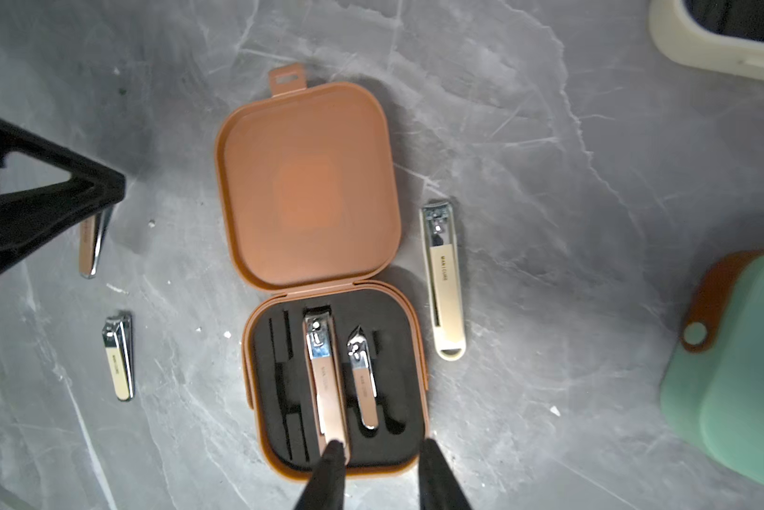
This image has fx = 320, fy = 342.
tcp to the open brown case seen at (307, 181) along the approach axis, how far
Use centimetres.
13.0 centimeters.
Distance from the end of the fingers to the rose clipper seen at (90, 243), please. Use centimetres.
24.6 centimeters.
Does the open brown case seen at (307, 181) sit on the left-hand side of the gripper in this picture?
Yes.
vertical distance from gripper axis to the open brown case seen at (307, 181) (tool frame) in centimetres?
Up by 5.3 centimeters.
